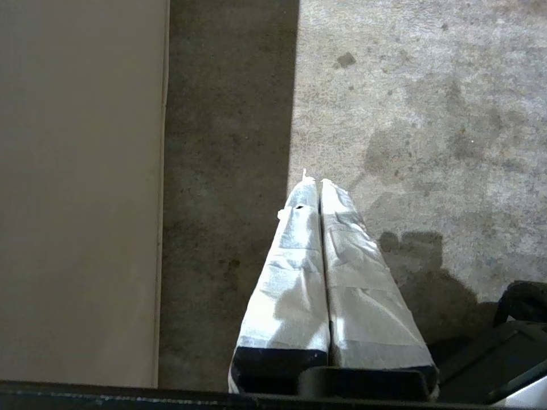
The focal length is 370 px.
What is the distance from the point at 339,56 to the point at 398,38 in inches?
3.33

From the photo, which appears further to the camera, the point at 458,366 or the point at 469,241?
the point at 469,241

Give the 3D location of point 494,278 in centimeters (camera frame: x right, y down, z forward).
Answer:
(32.9, 11.0, 53.2)

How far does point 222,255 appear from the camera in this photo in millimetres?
554

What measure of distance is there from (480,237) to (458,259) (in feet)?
0.147

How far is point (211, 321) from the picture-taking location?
0.566 meters

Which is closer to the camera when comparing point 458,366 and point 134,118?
point 134,118

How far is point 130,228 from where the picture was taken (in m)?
0.293

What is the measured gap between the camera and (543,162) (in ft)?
1.672

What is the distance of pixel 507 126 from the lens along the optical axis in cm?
50.8

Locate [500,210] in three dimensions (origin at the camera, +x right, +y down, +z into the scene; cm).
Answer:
(33.0, 0.9, 52.1)

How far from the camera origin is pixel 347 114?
522 mm

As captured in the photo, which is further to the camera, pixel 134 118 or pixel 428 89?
pixel 428 89

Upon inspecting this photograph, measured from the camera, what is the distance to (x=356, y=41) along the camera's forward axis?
0.510 m

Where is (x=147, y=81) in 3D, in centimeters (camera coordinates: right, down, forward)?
(-10.4, -10.2, 30.7)

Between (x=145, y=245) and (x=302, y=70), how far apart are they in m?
0.332

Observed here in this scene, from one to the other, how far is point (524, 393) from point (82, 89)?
39.2 centimetres

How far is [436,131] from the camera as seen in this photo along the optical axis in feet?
1.691

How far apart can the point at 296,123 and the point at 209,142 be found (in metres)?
0.128

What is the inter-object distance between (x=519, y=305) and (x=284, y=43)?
489 millimetres

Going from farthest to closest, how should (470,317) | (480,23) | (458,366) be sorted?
(470,317)
(480,23)
(458,366)

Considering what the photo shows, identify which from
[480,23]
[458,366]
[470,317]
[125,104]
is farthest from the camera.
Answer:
[470,317]

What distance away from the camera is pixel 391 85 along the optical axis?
1.684 feet
